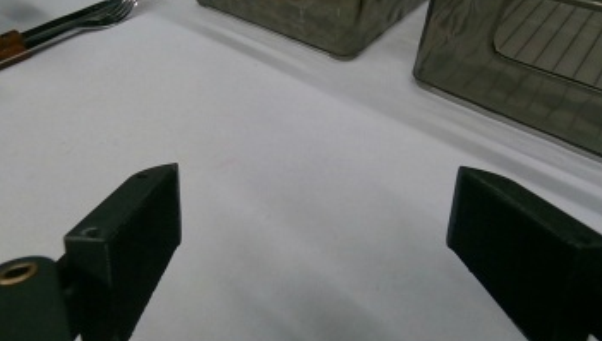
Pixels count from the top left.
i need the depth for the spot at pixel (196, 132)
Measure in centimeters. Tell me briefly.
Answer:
Roughly 19.3 cm.
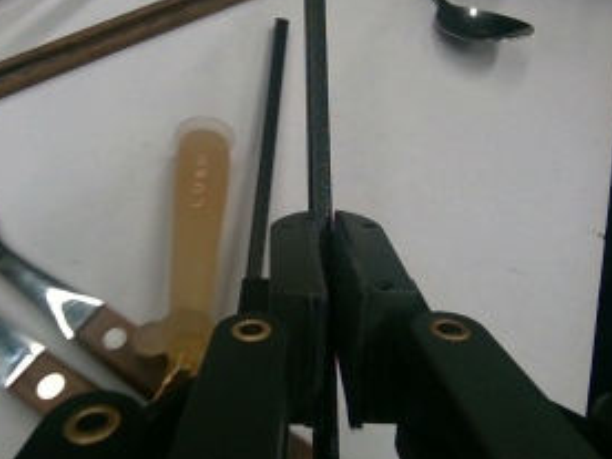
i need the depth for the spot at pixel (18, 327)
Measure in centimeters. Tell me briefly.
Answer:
Roughly 13.4 cm.
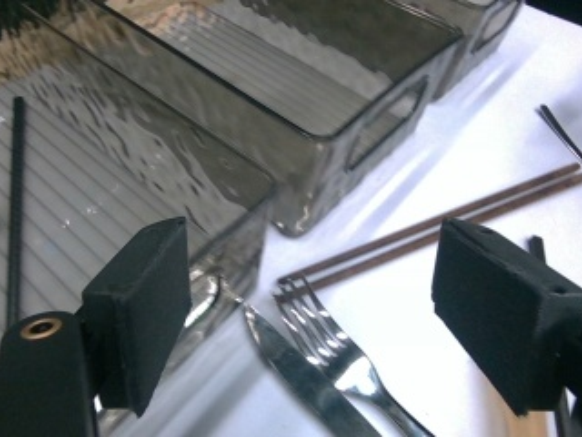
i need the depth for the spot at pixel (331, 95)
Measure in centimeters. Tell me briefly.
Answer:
Roughly 31.6 cm.
